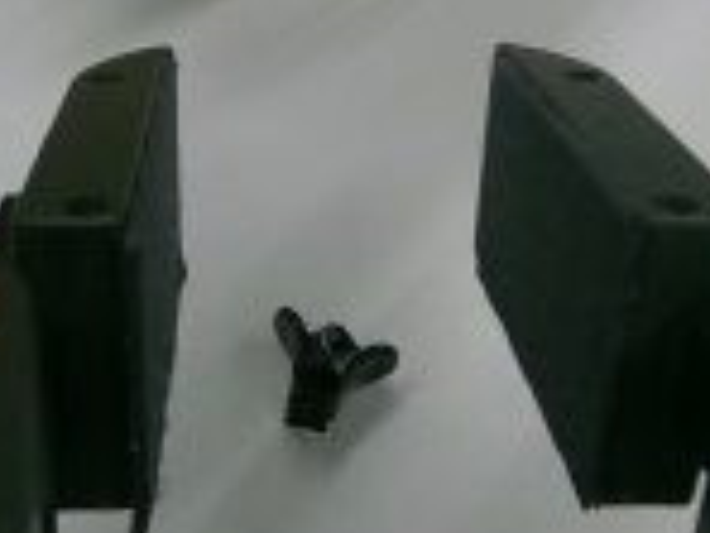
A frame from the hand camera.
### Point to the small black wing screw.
(333,372)

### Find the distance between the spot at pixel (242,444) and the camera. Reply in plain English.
The distance between the lens and the spot at pixel (242,444) is 137 mm.

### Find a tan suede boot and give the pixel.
I can't spot any tan suede boot.

